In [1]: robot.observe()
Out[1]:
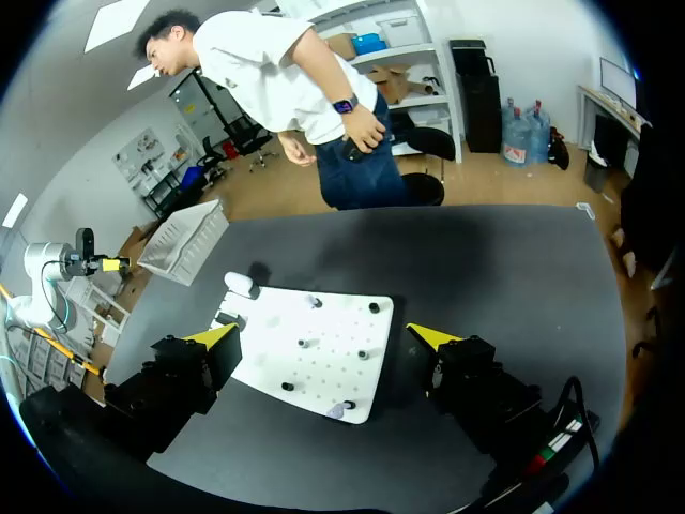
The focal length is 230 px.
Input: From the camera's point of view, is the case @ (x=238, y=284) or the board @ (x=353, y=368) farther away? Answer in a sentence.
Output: The case lies farther out.
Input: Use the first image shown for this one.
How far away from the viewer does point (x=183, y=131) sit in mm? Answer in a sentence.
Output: It's 3526 millimeters away.
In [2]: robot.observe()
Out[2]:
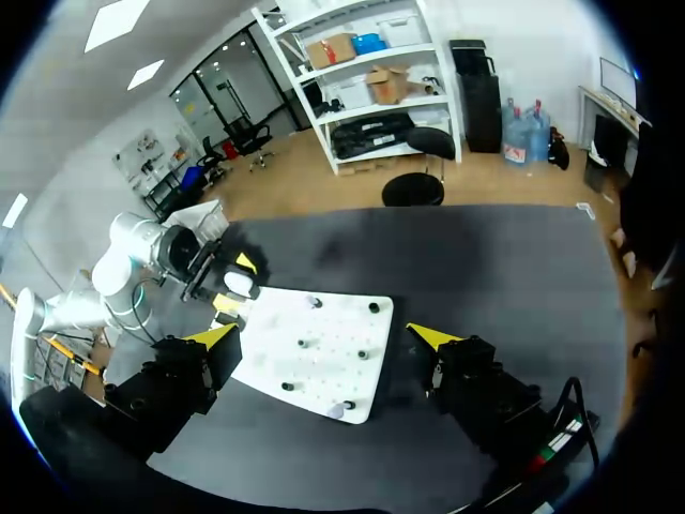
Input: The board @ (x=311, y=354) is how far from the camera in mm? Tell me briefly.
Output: Looks like 261 millimeters.
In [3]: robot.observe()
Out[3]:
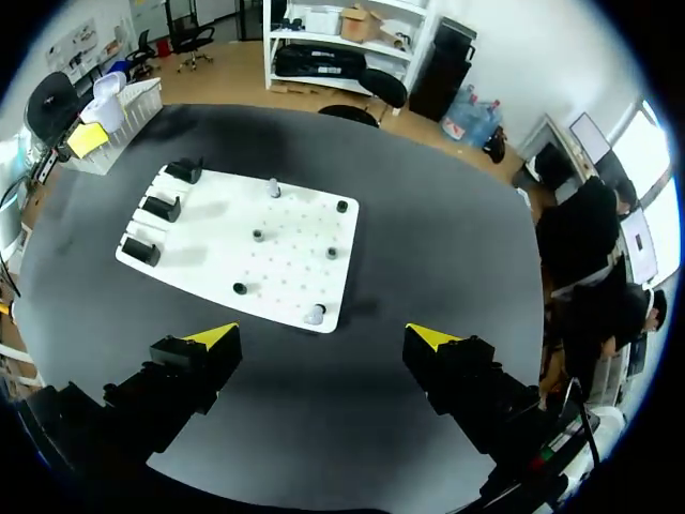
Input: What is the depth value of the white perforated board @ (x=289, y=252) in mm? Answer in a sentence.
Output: That's 237 millimeters.
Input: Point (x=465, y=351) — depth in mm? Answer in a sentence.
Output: I'd estimate 67 millimeters.
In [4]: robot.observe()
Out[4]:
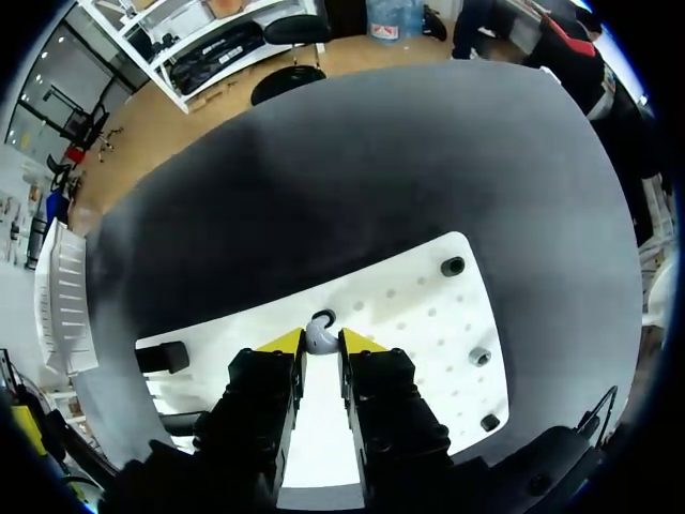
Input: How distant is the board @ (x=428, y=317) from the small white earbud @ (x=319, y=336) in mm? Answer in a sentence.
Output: They're about 68 millimeters apart.
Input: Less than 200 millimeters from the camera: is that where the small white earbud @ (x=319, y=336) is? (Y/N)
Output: Y
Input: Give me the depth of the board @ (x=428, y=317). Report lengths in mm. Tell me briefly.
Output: Estimated at 121 millimeters.
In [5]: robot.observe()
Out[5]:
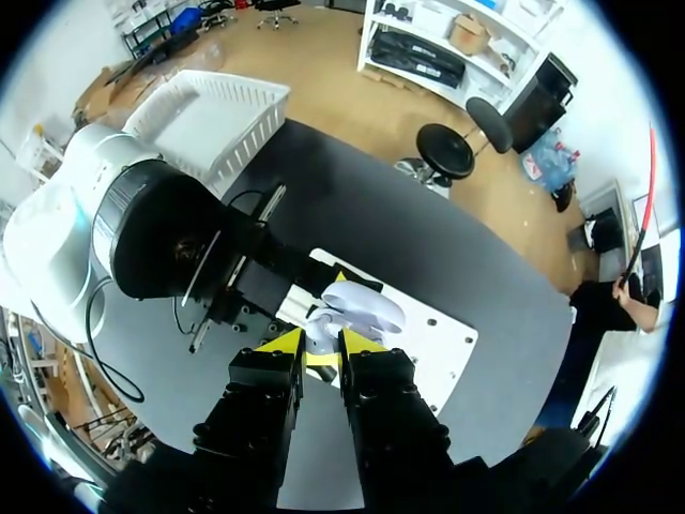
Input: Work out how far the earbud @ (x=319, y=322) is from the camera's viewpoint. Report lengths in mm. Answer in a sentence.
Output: It's 115 millimeters away.
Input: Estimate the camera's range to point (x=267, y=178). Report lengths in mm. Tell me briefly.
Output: 346 millimeters from the camera.
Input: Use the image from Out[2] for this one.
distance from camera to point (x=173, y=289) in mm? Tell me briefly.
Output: Depth: 506 millimeters.
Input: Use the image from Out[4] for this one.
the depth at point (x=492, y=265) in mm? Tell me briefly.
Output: About 125 millimeters.
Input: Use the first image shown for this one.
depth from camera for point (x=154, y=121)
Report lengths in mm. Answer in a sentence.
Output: It's about 2855 millimeters away.
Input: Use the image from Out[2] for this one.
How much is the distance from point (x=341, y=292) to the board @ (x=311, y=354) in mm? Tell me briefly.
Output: ~98 millimeters
